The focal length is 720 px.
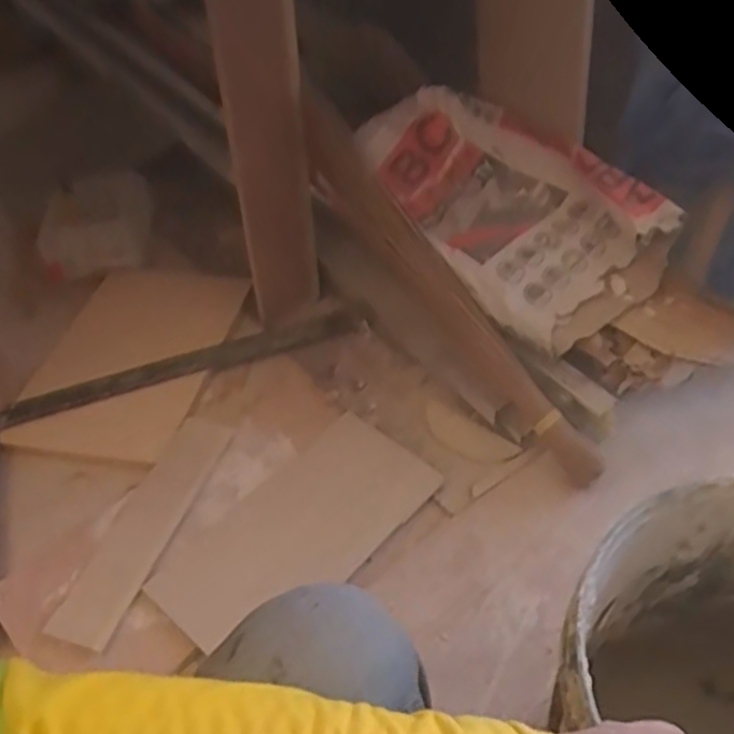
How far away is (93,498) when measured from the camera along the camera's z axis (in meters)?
1.012

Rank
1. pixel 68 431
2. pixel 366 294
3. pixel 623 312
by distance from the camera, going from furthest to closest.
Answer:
1. pixel 366 294
2. pixel 68 431
3. pixel 623 312

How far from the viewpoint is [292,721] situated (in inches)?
11.87

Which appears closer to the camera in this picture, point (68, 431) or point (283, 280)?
point (68, 431)

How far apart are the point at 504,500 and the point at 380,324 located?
0.426 meters

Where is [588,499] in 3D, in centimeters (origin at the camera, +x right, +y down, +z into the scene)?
(28.5, 17.1, 92.4)

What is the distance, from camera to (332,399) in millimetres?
1108

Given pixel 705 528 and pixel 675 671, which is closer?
pixel 705 528

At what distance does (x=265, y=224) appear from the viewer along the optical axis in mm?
1184

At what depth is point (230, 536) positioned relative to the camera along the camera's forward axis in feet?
3.034

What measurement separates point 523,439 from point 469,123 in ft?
1.679

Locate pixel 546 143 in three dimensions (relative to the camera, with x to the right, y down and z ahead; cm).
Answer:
(27.3, -34.0, 109.2)

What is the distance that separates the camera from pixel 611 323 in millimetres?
944

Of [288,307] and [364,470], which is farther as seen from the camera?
[288,307]

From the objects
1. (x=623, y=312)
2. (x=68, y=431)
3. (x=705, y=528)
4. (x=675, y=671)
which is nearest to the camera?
(x=705, y=528)

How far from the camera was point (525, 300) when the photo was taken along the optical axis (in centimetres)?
95.0

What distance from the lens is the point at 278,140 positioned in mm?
1061

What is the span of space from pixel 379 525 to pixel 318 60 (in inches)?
26.68

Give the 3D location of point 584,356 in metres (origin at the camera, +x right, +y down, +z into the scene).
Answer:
(0.293, -0.014, 0.963)

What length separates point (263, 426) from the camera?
104.1 cm

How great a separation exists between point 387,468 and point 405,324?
1.013 feet

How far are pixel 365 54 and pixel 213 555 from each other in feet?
2.618

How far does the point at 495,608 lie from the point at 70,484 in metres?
0.620
